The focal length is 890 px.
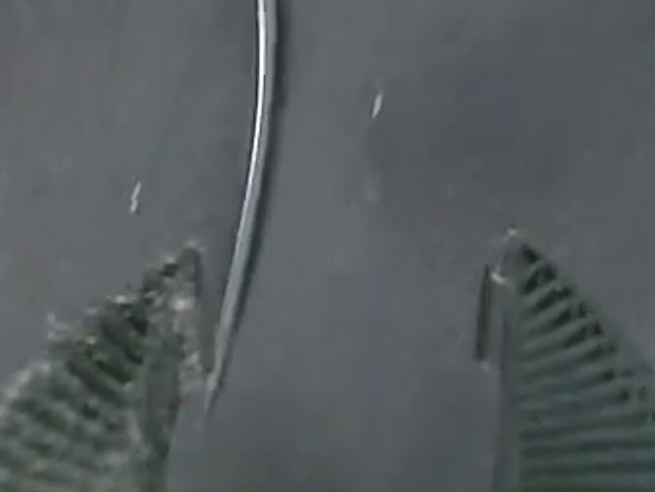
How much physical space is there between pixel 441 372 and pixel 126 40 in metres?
0.111

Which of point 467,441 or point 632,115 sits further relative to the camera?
point 467,441

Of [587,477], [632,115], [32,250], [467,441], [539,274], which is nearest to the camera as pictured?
[587,477]

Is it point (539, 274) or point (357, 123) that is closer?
point (539, 274)

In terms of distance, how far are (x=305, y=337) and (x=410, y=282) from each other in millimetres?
28

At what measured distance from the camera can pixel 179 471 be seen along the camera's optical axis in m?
0.220

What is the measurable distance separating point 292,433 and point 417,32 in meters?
0.101

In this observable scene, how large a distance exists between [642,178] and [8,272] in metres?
0.149

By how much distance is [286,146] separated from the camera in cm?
19.7

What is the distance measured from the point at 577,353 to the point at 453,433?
13.1 cm

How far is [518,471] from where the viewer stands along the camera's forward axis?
0.305ft

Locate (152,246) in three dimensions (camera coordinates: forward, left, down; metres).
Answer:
(0.199, 0.039, 0.000)

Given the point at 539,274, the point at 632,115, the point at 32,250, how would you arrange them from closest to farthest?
the point at 539,274
the point at 32,250
the point at 632,115

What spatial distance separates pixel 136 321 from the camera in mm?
111

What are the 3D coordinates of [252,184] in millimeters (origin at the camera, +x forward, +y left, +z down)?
(198, 17, -14)

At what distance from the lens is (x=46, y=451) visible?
0.092 metres

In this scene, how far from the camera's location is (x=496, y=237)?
0.217 meters

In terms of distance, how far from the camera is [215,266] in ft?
0.668

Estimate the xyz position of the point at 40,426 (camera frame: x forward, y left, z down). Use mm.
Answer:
(95, 30, 19)

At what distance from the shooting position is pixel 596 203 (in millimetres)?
220

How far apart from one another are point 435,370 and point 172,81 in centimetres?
9.7

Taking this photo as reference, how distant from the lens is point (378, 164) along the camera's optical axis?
204mm
